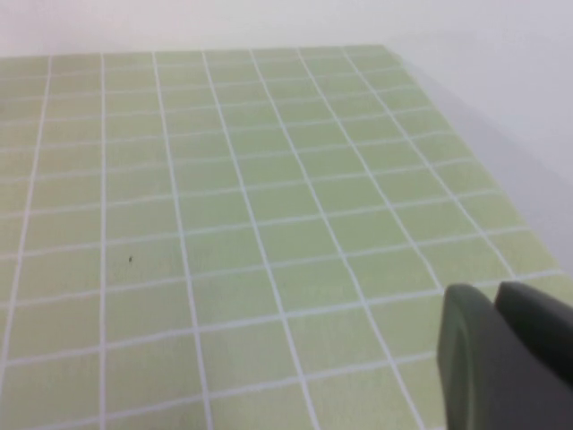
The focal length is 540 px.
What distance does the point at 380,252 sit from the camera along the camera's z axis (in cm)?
34.0

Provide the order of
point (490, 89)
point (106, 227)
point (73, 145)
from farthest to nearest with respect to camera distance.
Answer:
point (490, 89)
point (73, 145)
point (106, 227)

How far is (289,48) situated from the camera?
1.826ft

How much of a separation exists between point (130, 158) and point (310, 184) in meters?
0.14

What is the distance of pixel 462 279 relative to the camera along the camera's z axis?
32.5 centimetres

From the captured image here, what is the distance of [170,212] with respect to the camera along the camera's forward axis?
359mm

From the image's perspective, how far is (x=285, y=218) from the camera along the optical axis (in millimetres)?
360

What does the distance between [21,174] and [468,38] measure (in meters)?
0.44

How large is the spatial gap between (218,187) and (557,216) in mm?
519

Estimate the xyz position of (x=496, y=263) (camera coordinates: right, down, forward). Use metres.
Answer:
(0.135, 0.027, 0.338)

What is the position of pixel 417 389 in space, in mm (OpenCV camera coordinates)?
(69, 84, 269)

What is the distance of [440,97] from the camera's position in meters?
0.59

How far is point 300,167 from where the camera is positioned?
40.4cm

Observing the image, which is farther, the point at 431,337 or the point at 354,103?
the point at 354,103

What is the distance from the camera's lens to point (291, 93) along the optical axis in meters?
0.49

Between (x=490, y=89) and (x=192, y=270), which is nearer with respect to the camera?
(x=192, y=270)

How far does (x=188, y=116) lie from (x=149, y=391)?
25.5 centimetres

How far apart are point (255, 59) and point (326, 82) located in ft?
0.26

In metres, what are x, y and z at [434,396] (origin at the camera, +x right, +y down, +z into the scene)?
(0.076, 0.086, 0.266)

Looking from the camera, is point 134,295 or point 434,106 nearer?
point 134,295

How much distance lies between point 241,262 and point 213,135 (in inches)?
5.62

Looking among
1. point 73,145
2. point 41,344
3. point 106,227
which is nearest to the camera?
point 41,344

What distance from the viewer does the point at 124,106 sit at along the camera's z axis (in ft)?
1.50
